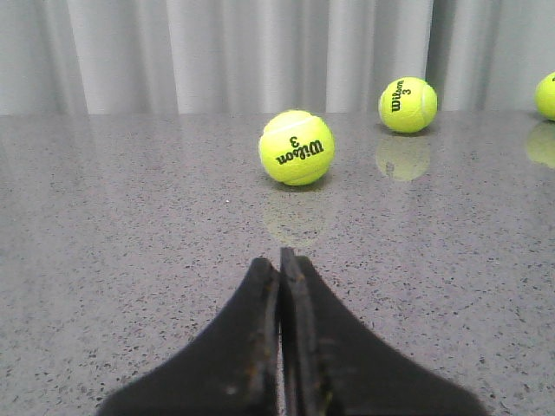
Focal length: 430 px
Input: what depth is pixel 118,87 at
Output: 25.7 inches
Input: Tell me by how much pixel 441,101 is farther from the camera than pixel 539,390.
Output: 18.3 inches
Input: Which one is less deep in the scene, pixel 101,211 or pixel 444,54?
Output: pixel 101,211
Input: Quick one: depth of pixel 249,341?
Output: 2.8 inches
